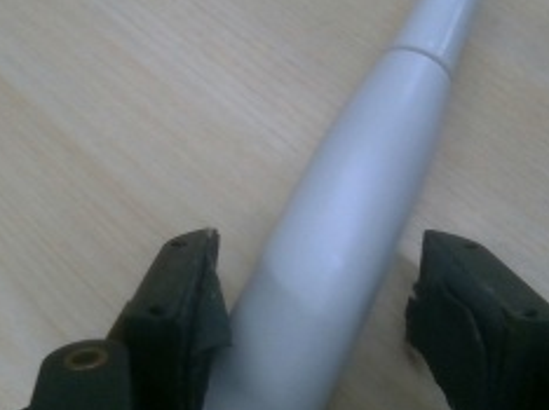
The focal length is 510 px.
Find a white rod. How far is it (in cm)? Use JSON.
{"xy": [299, 317], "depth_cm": 10.4}
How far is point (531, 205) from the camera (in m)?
0.12
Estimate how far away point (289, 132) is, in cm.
12.7
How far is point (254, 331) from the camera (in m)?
0.09
